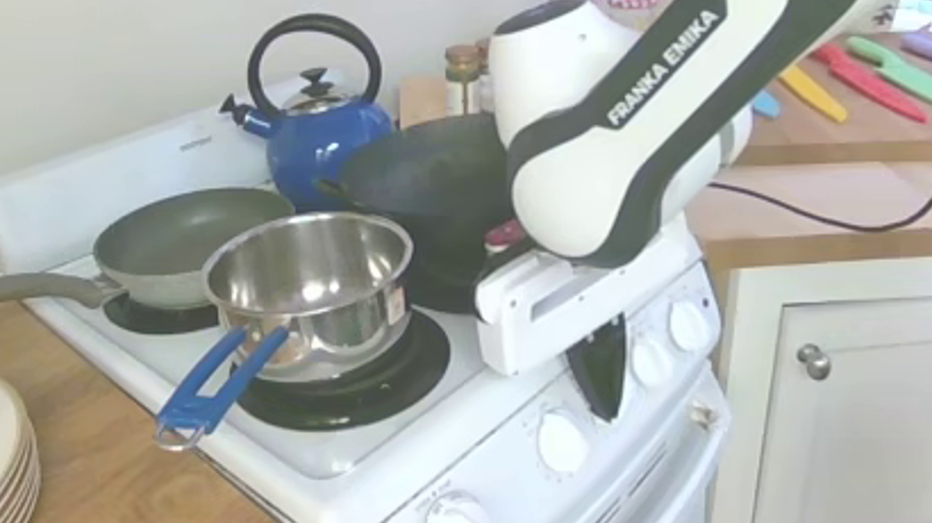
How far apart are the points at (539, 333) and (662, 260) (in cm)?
13.0
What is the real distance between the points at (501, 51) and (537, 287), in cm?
17.6
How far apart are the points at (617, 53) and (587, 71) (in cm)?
2.5
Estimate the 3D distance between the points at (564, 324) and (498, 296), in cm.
6.7
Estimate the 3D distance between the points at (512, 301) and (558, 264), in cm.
4.6
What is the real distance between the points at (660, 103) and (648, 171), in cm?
3.9
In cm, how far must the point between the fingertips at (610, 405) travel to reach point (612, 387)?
2.9
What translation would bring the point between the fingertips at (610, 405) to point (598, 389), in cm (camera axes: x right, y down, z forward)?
-1.4, -1.8, -1.9
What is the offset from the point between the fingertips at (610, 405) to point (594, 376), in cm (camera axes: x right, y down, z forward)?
-1.9, -3.2, -2.7
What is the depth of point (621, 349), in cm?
72.5
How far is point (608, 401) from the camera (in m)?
0.729
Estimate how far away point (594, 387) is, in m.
0.735
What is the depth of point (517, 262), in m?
0.658
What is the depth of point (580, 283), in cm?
68.0
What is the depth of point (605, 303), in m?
0.695
